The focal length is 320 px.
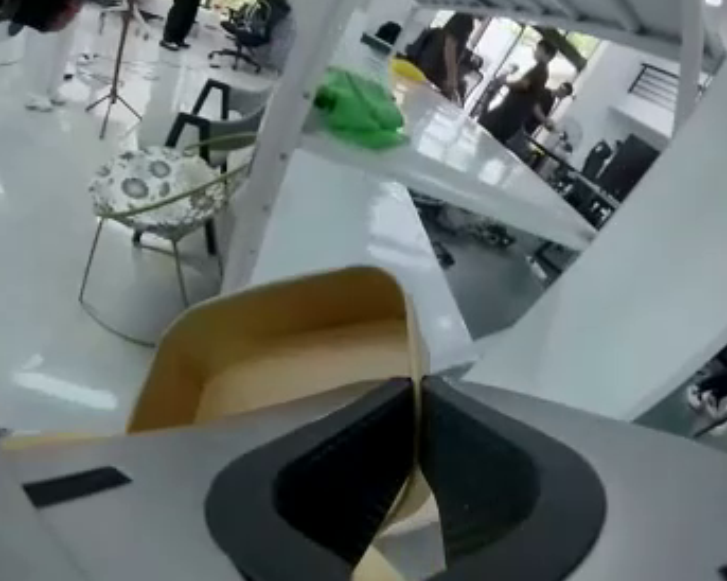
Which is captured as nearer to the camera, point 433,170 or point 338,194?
point 433,170

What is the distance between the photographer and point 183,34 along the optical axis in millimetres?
2416

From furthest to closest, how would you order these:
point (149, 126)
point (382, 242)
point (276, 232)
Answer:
point (149, 126) → point (382, 242) → point (276, 232)

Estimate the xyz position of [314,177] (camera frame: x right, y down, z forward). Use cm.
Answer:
(-16.4, -35.3, 97.9)

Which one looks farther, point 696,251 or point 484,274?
point 484,274

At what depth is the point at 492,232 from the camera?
2.135 m

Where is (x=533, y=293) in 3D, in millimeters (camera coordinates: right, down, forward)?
(1127, 59, 1970)

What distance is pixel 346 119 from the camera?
292mm

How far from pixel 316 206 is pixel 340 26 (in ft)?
2.333

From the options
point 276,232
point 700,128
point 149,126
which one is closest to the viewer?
point 700,128

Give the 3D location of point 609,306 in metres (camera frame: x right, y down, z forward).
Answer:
(0.334, 0.038, 0.367)

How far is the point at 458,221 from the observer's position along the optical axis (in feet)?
6.174

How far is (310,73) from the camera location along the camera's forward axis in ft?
0.711

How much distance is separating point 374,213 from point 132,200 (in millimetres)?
727

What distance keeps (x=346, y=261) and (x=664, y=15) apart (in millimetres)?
873

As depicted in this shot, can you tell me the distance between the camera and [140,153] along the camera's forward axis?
0.889 meters

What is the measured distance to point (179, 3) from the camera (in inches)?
82.73

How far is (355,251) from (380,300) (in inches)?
27.93

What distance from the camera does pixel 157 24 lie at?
2.697 m

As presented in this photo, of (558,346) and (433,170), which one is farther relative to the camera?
(558,346)

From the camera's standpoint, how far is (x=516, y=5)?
2.171 ft

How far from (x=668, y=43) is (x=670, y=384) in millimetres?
625

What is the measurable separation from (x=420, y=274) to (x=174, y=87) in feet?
8.320
